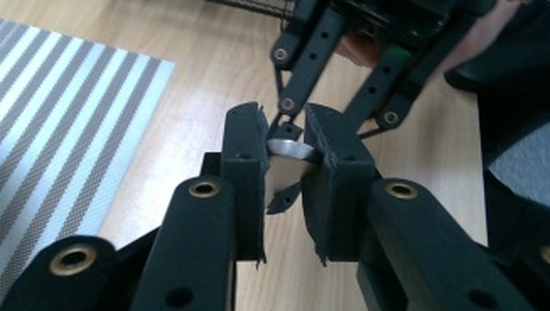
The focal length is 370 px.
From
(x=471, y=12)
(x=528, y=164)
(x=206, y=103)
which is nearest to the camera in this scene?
(x=471, y=12)

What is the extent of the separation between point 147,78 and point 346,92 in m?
0.186

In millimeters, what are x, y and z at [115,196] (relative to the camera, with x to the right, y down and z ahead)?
(-123, 32, 277)

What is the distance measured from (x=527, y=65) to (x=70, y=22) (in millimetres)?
450

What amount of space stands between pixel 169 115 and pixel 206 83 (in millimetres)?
48

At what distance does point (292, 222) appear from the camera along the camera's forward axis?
0.288 m

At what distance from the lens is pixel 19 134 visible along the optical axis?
0.288 m

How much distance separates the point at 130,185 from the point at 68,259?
0.235 meters

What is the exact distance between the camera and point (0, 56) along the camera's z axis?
0.318 meters

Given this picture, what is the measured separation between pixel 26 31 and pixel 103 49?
3.10 inches

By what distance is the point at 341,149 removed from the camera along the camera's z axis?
3.48 inches

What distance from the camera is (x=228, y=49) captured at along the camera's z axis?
35.6 cm

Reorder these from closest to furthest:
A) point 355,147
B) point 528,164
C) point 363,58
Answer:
point 355,147 < point 363,58 < point 528,164

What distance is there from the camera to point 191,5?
37.6 cm

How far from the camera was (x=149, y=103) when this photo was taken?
1.039 ft

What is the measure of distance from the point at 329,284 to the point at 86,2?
1.160 ft

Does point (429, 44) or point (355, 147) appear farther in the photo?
point (429, 44)

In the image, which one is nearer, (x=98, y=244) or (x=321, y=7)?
(x=98, y=244)

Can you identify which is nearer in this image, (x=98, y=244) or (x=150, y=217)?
(x=98, y=244)

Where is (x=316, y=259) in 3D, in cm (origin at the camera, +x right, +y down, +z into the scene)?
(3.0, 7.7, 27.8)

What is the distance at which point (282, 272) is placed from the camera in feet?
0.885

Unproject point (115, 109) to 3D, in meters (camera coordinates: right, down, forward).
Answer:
(-0.138, -0.040, 0.310)

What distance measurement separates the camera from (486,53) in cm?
36.2
